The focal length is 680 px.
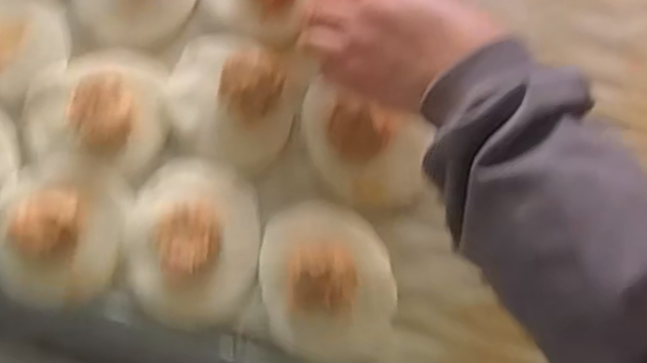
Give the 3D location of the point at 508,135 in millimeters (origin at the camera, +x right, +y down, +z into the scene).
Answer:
(89, -23, 326)

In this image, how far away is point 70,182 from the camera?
0.463 meters

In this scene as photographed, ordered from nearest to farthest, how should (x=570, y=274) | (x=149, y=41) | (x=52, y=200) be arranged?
(x=570, y=274), (x=52, y=200), (x=149, y=41)

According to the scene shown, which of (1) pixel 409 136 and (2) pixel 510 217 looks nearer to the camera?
(2) pixel 510 217

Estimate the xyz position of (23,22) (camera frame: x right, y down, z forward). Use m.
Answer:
(-0.224, -0.119, 0.492)

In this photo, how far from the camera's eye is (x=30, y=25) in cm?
49.2

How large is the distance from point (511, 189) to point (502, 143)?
0.023 m

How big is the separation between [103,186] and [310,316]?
16.7 centimetres

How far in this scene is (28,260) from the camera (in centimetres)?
43.8

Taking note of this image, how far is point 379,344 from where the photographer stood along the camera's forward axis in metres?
0.469

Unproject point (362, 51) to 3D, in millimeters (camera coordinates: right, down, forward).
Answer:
(23, -78, 399)

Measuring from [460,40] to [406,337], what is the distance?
20.8cm

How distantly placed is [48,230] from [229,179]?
0.123 meters

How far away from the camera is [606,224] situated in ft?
0.992

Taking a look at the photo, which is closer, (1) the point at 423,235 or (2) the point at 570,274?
(2) the point at 570,274

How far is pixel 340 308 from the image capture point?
460 millimetres

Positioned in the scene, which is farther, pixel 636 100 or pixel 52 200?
pixel 636 100

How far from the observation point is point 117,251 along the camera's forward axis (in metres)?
0.461

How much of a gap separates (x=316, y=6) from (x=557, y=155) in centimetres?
19.5

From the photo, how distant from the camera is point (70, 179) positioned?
46.4 centimetres

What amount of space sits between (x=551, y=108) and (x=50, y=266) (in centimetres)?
32.2

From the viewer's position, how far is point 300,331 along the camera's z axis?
455 mm

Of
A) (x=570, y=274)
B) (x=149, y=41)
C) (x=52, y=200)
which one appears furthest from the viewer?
(x=149, y=41)
